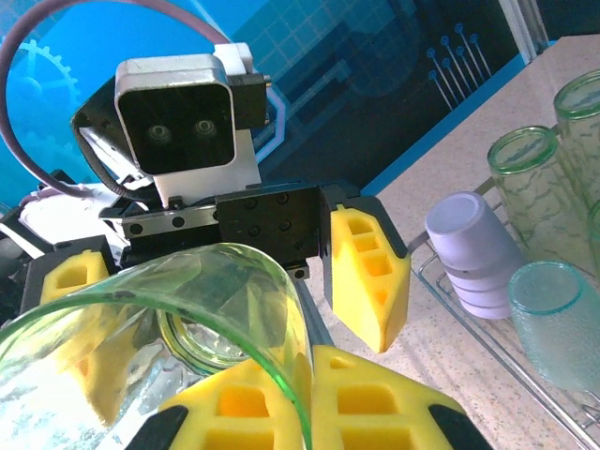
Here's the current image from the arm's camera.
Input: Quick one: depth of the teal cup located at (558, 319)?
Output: Roughly 27.2 centimeters.
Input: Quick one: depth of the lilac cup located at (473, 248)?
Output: Roughly 34.2 centimeters.
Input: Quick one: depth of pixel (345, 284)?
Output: Roughly 16.4 centimeters.
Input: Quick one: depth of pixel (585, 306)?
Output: Roughly 26.8 centimeters.
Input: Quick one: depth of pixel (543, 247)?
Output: Roughly 38.7 centimeters.
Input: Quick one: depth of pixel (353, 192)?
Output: Roughly 18.0 centimeters.
